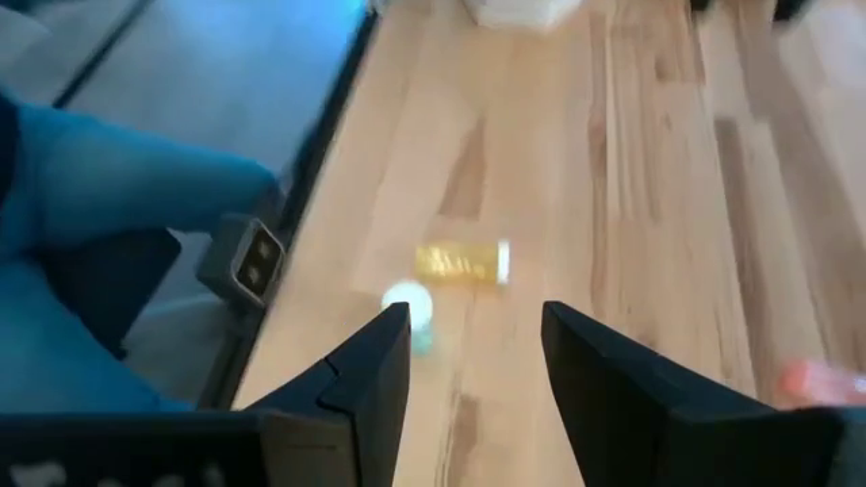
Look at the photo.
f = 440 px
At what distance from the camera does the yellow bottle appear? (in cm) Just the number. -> 31.3
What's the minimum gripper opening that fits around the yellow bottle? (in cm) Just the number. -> 2.7
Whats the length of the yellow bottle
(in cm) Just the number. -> 6.6
